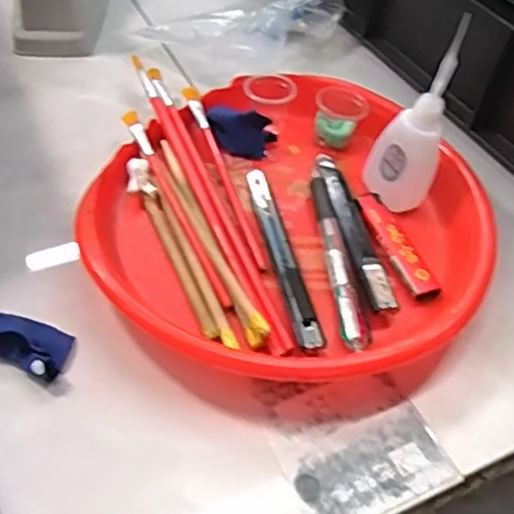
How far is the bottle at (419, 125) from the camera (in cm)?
40.6
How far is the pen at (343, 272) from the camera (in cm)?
39.6
